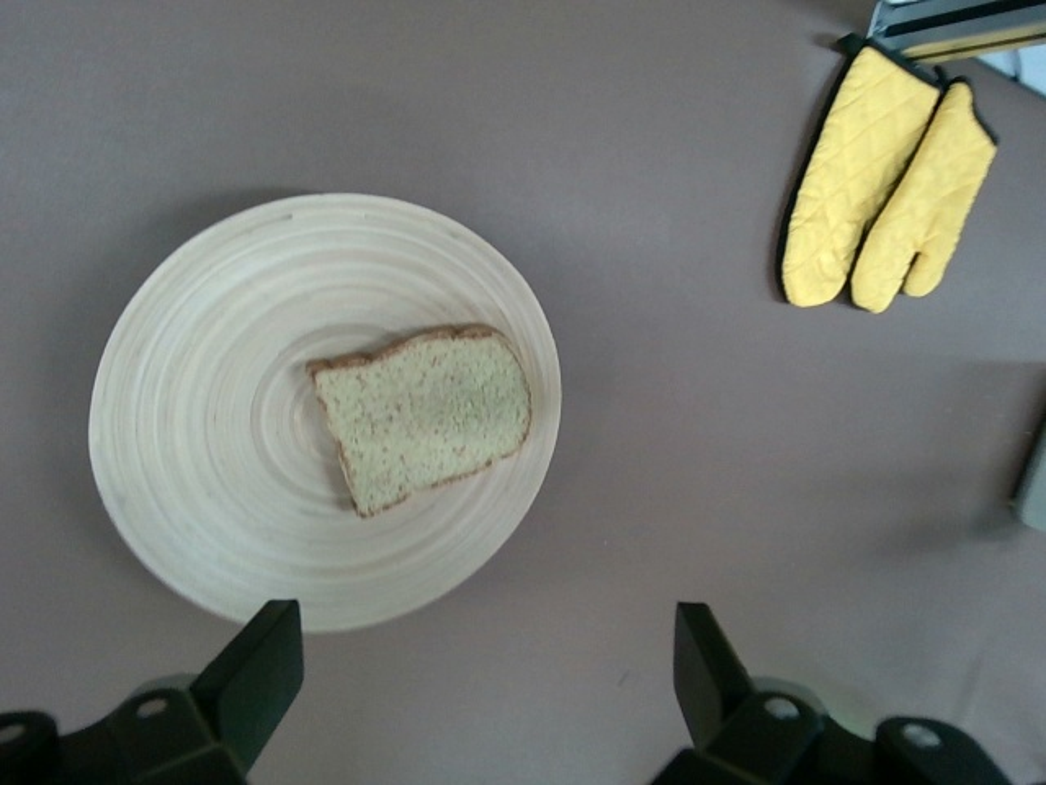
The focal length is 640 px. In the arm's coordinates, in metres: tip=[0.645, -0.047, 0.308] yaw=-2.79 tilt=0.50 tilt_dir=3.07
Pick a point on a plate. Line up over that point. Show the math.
Plate: at (198, 411)
Where the gripper would land: (312, 387)
Error right in the picture ~ -0.069 m
Error up in the picture ~ -0.007 m
Picture right, in the arm's axes = (cos(yaw), sin(yaw)) = (cos(-2.79), sin(-2.79)) = (-0.939, -0.344)
Picture up, in the arm's axes = (-sin(yaw), cos(yaw)) = (0.344, -0.939)
Move = error right * picture right + error up * picture up = -0.069 * (-0.939, -0.344) + (-0.007) * (0.344, -0.939) = (0.062, 0.030) m
Goal = tip + move = (0.645, -0.047) + (0.062, 0.030) = (0.707, -0.017) m
Distance to move = sqrt(0.062**2 + 0.030**2) = 0.069 m
Lined up before moving (within 0.02 m)? 0.069 >= 0.02, so no
